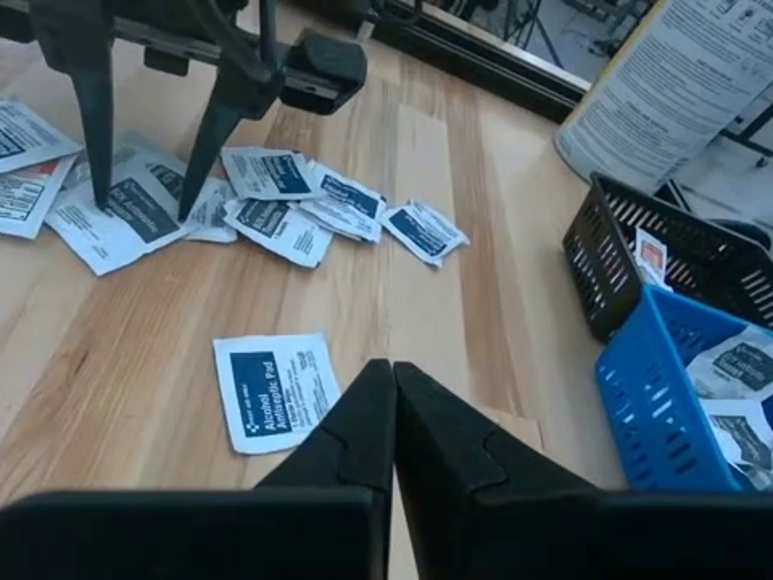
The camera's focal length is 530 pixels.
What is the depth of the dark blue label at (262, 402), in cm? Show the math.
Actual span ~ 3.5 cm
Edges: (252, 352), (268, 433)
Span in pixels = sqrt((268 - 252)**2 + (433 - 352)**2) = 83 px
Distance = focal length * actual span / span in pixels = 530 * 3.5 / 83 = 22.3 cm
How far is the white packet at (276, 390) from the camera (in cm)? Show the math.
Actual span ~ 4.9 cm
Edges: (223, 399), (336, 380)
Span in pixels = sqrt((336 - 223)**2 + (399 - 380)**2) = 115 px
Distance = focal length * actual span / span in pixels = 530 * 4.9 / 115 = 22.6 cm
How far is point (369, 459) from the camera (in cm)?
6.5
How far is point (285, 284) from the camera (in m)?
0.253
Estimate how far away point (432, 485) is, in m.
0.074
